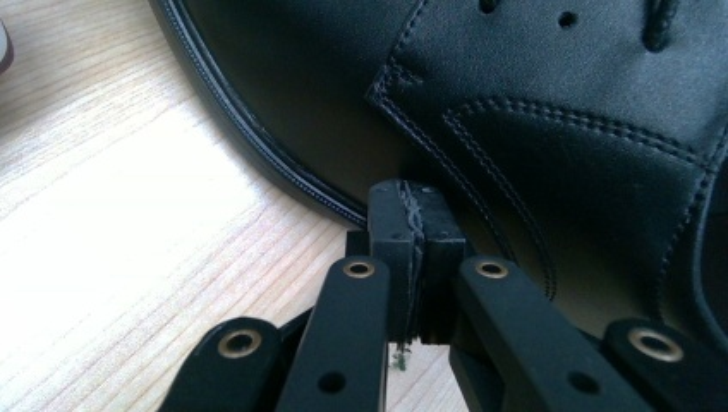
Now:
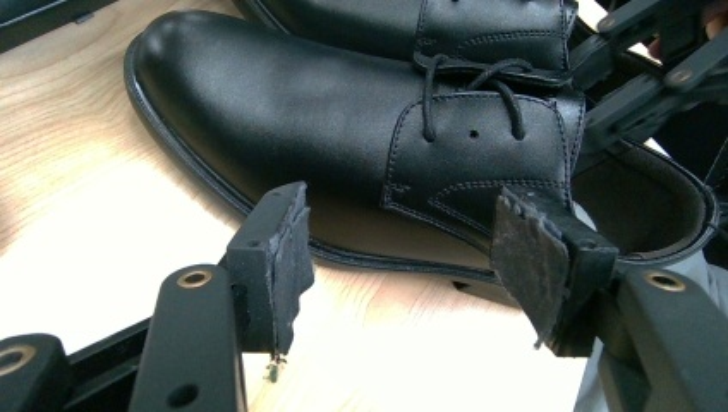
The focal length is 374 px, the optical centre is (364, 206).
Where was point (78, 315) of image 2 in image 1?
[134, 207]
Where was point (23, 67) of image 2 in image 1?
out of view
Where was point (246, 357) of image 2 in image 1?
hidden
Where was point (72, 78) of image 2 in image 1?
out of view
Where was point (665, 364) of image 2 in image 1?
on the gripper
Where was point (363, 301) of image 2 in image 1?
hidden
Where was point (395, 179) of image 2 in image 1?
moved
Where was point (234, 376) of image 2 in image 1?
on the gripper
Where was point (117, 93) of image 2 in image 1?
out of view
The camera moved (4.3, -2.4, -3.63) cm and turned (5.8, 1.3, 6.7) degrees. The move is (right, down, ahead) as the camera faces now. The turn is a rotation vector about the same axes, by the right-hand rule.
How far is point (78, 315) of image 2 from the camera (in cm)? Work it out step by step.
Match in image 1: (134, 207)
Lens distortion: small
Corrected for the turn = (134, 207) rotated by (-5.8, -1.3, -6.7) degrees = (124, 273)
Disparity in x = 124 - 78 = 46 px
Pixels from centre = 124 - 364 = -240 px
Depth = (focal length * move right - pixels from centre * move ahead) / disparity = (374 * 4.3 - (-240) * (-3.63)) / 46 = (1608.2 - 871.2) / 46 = 737 / 46 = 16.0 cm
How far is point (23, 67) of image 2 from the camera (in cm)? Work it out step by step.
Match in image 1: out of view, so can't triangulate
Estimated depth ≈ 18.0 cm
